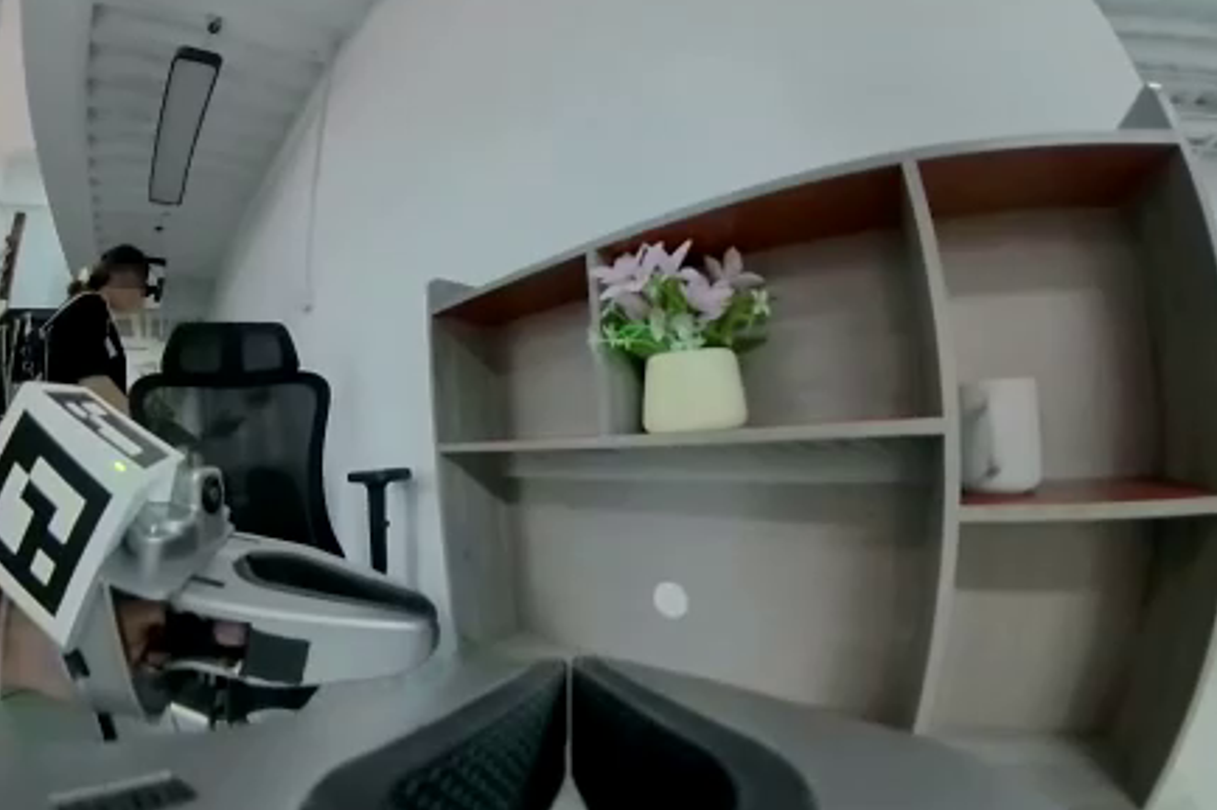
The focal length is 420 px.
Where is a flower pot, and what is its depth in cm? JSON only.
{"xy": [694, 388], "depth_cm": 37.9}
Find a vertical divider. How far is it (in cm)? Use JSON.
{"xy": [923, 242], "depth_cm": 24.1}
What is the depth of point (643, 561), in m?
0.57
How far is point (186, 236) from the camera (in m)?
2.50
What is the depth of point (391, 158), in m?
0.97
